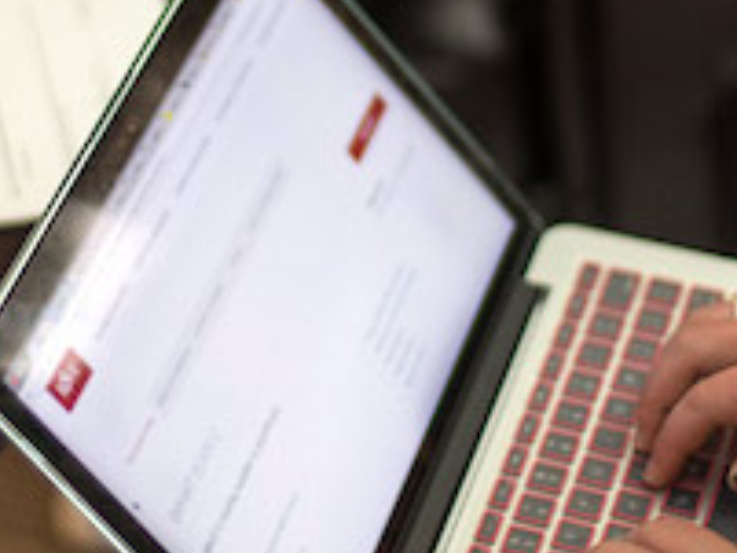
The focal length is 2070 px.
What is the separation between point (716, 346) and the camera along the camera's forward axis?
37.6 inches

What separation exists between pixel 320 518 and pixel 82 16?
329 millimetres

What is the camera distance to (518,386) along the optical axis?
3.35ft

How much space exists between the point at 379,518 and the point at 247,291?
12 centimetres

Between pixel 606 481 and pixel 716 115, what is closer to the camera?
pixel 606 481

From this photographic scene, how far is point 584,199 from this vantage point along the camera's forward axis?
1639 millimetres

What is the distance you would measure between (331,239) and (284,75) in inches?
3.1

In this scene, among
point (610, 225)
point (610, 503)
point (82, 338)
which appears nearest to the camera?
point (82, 338)

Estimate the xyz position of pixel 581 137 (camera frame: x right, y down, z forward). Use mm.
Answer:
(171, -112, 1675)

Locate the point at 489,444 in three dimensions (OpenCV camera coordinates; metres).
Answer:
(0.06, 0.08, 1.00)

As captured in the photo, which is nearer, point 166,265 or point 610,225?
point 166,265

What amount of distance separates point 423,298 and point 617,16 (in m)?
0.81

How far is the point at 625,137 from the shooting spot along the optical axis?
1706 millimetres

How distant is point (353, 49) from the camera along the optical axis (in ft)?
3.30

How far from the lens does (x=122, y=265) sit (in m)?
0.84

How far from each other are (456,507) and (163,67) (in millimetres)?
251

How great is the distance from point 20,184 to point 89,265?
0.56 ft

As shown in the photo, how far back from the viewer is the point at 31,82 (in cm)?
104

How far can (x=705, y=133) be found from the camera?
171 centimetres

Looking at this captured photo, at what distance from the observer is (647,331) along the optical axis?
40.6 inches

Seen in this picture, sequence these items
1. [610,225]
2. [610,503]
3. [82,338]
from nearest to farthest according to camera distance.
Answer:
[82,338] → [610,503] → [610,225]

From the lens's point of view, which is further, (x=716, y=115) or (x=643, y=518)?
(x=716, y=115)

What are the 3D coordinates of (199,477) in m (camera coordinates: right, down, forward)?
(-0.07, 0.08, 0.85)
